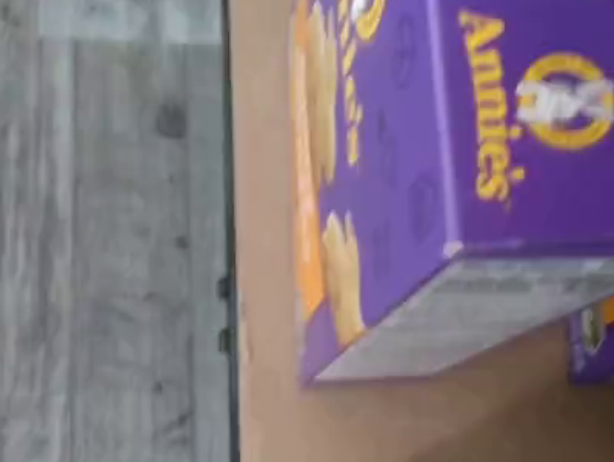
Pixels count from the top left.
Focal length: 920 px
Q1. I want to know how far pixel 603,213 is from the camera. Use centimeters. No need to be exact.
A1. 14 centimeters or so.

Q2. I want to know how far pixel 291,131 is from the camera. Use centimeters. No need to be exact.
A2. 32 centimeters or so.

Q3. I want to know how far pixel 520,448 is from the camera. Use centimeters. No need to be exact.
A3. 33 centimeters or so.

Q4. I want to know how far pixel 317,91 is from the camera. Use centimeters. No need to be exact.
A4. 25 centimeters or so.

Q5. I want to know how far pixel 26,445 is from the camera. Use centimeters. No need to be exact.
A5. 38 centimeters or so.

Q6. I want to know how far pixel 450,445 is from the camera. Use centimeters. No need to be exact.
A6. 32 centimeters or so.

